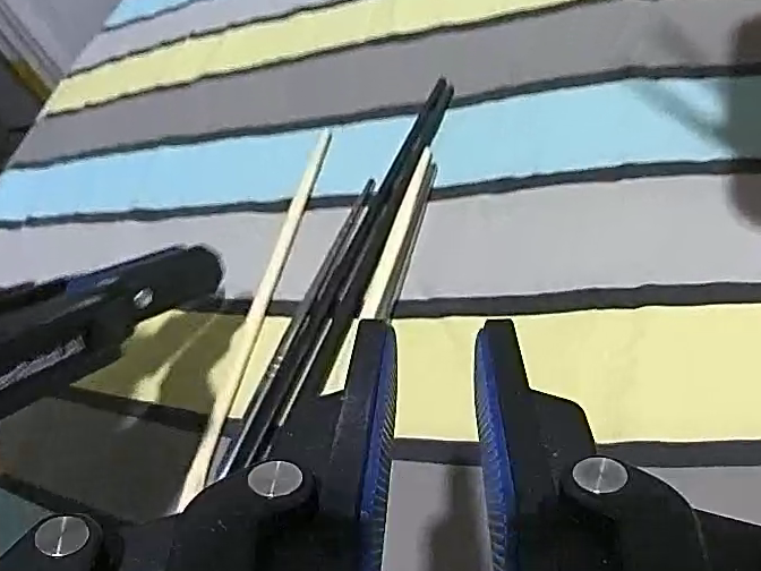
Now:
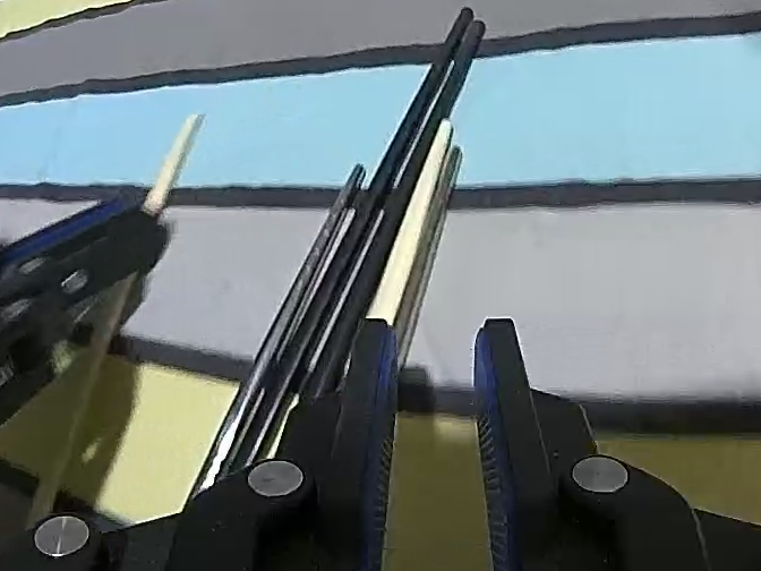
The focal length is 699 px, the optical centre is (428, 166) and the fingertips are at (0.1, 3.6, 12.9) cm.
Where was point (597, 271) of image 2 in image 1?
[518, 229]
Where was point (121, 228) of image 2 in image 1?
[184, 261]
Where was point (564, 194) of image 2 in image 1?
[499, 185]
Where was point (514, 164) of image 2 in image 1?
[472, 173]
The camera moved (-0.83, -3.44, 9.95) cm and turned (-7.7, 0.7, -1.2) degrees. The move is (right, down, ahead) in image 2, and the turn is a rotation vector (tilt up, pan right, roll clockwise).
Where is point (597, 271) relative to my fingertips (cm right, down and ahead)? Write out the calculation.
In image 1: (518, 229)
Lens distortion: small
Corrected for the turn = (518, 229) rotated by (7.7, -0.7, 1.2) degrees = (509, 137)
Disparity in y = 137 − 271 = -134 px
Pixels from centre = 137 − 166 = -29 px
Depth = (focal length × move down − pixels from centre × move ahead) / disparity = (699 × (-3.44) − (-29) × 9.95) / (-134) = (-2404.56 − (-288.55)) / (-134) = -2116.01 / (-134) = 15.8 cm
Right of the camera = (x − centre x) × depth / focal length = (597 − 428) × 15.8 / 699 = 3.8 cm
Down from the camera = (y − centre y) × depth / focal length = (271 − 166) × 15.8 / 699 = 2.4 cm
From the fingertips = (right, down, depth) − fingertips = (3.8, 2.4, 15.8) − (0.1, 3.6, 12.9) = (3.7, -1.2, 2.9) cm
Would closing now pinch that exact spot? no
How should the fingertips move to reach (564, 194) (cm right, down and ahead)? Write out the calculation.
In image 1: (499, 185)
Lens distortion: small
Corrected for the turn = (499, 185) rotated by (7.7, -0.7, 1.2) degrees = (491, 92)
Disparity in y = 92 − 194 = -102 px
Pixels from centre = 92 − 166 = -74 px
Depth = (focal length × move down − pixels from centre × move ahead) / disparity = (699 × (-3.44) − (-74) × 9.95) / (-102) = (-2404.56 − (-736.3)) / (-102) = -1668.26 / (-102) = 16.4 cm
Right of the camera = (x − centre x) × depth / focal length = (564 − 428) × 16.4 / 699 = 3.2 cm
Down from the camera = (y − centre y) × depth / focal length = (194 − 166) × 16.4 / 699 = 0.7 cm
From the fingertips = (right, down, depth) − fingertips = (3.2, 0.7, 16.4) − (0.1, 3.6, 12.9) = (3.1, -2.9, 3.5) cm
Would closing now pinch that exact spot? no
